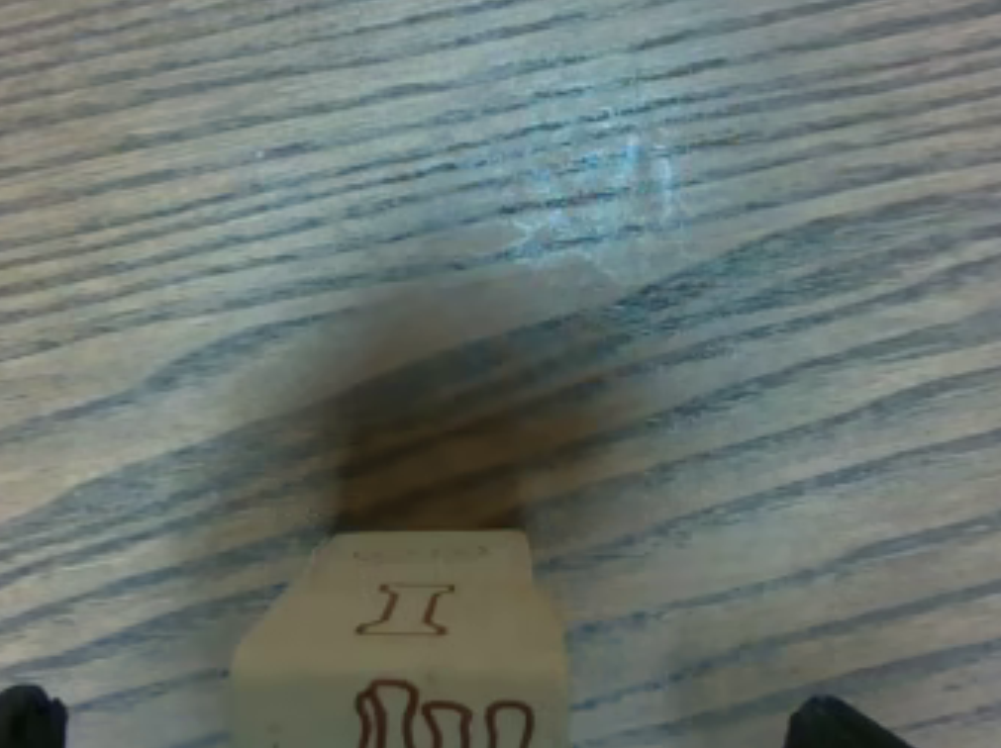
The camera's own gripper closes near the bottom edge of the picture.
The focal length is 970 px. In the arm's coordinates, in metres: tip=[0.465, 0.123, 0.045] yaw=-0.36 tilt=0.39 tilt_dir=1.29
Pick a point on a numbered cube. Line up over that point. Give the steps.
Numbered cube: pixel (399, 672)
Going straight down, the gripper lands at: (443, 744)
Offset right in the image ≈ -0.004 m
Offset up in the image ≈ 0.010 m
Image right, in the arm's axes = (cos(yaw), sin(yaw)) = (cos(-0.36), sin(-0.36)) = (0.936, -0.352)
Image up, in the arm's axes = (-sin(yaw), cos(yaw)) = (0.352, 0.936)
Move = offset right * image right + offset up * image up = -0.004 * (0.936, -0.352) + 0.010 * (0.352, 0.936) = (0.000, 0.011) m
New position = tip + move = (0.465, 0.123) + (0.000, 0.011) = (0.465, 0.134) m
Distance to move = sqrt(0.000^2 + 0.011^2) = 0.011 m
Lined up before moving (within 0.02 m)? 0.011 < 0.02, so yes
